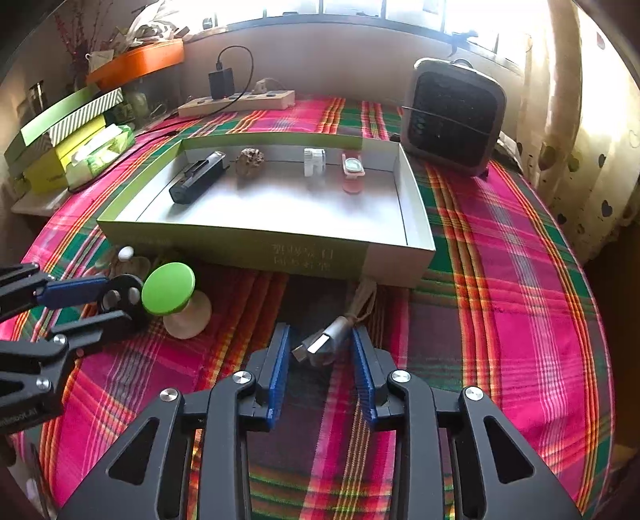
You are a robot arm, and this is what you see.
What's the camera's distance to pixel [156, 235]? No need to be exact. Roughly 137 millimetres.
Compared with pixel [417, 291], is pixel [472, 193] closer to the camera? No.
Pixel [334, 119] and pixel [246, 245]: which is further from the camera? I'd go with pixel [334, 119].
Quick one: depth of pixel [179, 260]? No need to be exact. That's 141 millimetres.
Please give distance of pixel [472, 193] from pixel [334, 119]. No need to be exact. They're about 248 millimetres apart.
